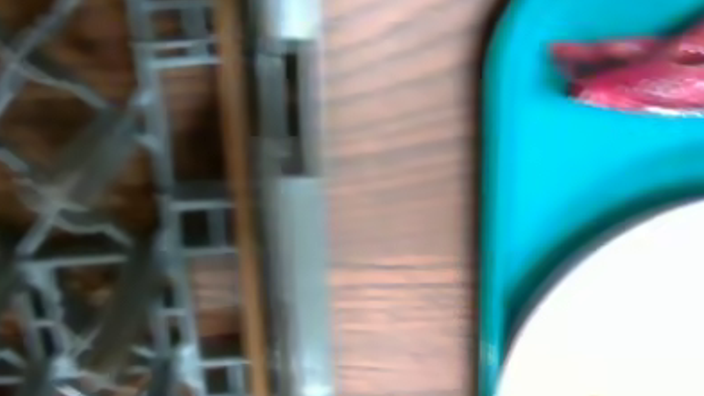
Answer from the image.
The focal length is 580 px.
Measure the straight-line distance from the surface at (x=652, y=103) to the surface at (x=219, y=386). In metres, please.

About 0.200 m, straight-line.

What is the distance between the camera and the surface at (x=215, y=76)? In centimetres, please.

About 20.7 cm.

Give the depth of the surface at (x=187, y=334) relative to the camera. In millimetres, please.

232 mm from the camera.

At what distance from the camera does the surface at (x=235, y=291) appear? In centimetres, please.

Maybe 23.8 cm.

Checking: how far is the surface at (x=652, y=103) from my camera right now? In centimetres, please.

Roughly 21.8 cm from the viewpoint.

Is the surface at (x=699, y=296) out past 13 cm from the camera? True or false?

true

